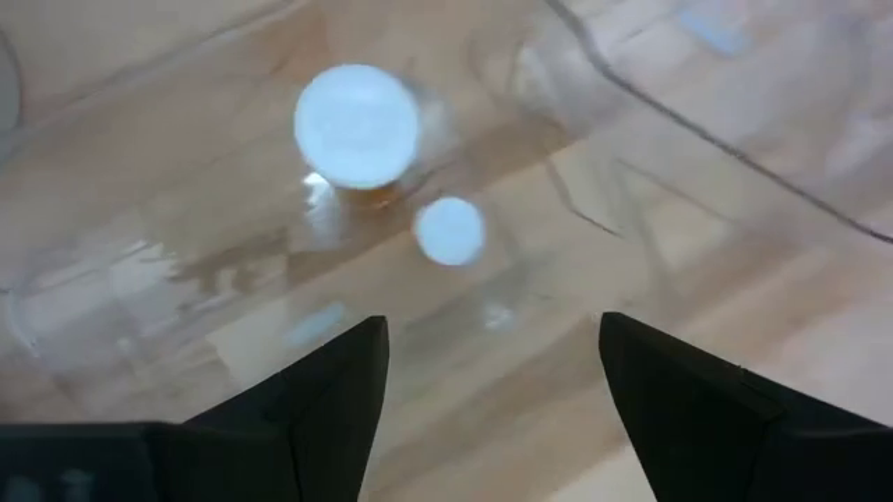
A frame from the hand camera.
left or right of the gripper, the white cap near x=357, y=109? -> Easy: left.
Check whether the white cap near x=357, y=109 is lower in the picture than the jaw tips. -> No.
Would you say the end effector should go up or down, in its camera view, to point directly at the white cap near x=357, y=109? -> Go up.
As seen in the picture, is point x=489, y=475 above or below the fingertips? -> In the picture, point x=489, y=475 is below the fingertips.
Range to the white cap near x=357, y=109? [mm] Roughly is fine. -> Its depth is about 162 mm.
